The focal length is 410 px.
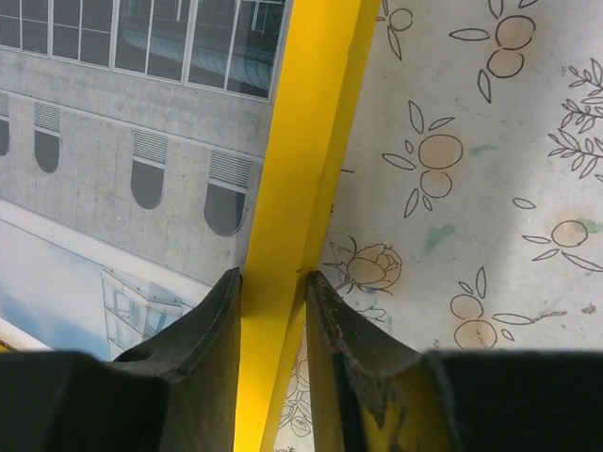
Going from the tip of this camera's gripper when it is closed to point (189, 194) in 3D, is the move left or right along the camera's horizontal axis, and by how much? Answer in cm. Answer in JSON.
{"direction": "left", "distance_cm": 3.6}

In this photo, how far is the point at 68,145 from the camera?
0.182 metres

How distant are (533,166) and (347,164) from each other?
0.179 feet

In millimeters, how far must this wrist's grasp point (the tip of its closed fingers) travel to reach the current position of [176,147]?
67

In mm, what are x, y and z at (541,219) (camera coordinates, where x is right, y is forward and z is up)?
(69, 122, 2)

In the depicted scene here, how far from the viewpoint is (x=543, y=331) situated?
0.128m

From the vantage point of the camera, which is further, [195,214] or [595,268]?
[195,214]

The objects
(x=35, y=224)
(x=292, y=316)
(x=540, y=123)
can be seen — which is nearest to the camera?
(x=540, y=123)

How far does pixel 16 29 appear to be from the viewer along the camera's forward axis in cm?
18.0

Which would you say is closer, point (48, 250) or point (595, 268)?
point (595, 268)

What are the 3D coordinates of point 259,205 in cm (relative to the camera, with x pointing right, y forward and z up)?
(-1.4, 13.1, 0.6)

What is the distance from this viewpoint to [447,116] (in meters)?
0.125

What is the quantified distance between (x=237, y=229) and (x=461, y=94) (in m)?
0.089

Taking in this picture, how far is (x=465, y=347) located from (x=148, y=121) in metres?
0.146

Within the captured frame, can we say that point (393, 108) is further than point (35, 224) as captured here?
No

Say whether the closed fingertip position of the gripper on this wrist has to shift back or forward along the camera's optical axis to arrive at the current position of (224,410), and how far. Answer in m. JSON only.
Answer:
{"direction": "back", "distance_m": 0.061}

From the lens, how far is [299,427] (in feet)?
0.556

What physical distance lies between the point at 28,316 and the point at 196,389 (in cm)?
20.7

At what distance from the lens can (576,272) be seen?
12.2 centimetres

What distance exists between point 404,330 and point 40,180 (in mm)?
182

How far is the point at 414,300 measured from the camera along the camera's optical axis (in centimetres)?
14.1

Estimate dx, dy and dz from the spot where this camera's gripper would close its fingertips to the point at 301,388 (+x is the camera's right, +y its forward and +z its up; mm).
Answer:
(10, 16, -46)

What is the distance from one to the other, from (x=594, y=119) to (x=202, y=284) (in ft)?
0.469

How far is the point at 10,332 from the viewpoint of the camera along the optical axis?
0.730ft

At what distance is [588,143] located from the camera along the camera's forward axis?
0.374 ft

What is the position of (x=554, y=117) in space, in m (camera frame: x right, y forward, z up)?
(0.069, 0.116, 0.030)

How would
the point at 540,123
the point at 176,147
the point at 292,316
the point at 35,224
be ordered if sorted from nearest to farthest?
1. the point at 540,123
2. the point at 292,316
3. the point at 176,147
4. the point at 35,224
